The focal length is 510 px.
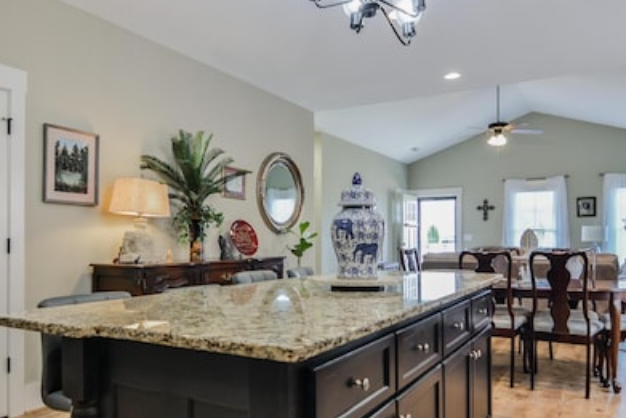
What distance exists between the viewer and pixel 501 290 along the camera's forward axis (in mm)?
4083

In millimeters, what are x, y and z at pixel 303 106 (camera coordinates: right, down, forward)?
(-126, -1211, 6146)

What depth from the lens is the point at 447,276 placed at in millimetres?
2820

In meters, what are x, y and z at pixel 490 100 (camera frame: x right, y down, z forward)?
(3.01, -1.83, 8.94)

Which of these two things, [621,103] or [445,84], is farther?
[621,103]

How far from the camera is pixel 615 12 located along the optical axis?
12.6ft

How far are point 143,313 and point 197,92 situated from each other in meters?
3.46

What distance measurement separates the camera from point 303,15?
3.81 m

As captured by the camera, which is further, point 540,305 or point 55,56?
point 540,305

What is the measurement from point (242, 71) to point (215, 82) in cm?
30

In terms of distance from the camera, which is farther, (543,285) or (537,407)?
(543,285)

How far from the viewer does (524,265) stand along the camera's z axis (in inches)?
218

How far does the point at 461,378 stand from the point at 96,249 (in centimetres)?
265

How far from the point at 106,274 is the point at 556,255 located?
3181mm

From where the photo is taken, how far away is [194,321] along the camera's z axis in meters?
1.25

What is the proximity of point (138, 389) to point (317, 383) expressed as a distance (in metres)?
0.47

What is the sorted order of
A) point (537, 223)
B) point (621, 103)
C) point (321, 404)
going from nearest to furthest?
1. point (321, 404)
2. point (621, 103)
3. point (537, 223)

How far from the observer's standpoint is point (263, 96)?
5465 mm

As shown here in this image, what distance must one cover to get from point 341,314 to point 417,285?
0.89 metres

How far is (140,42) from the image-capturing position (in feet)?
13.1

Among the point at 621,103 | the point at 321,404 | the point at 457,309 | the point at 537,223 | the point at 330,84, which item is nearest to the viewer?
the point at 321,404

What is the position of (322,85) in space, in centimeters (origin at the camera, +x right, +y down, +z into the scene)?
(9, -128, 541)

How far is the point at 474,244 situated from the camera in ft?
35.1
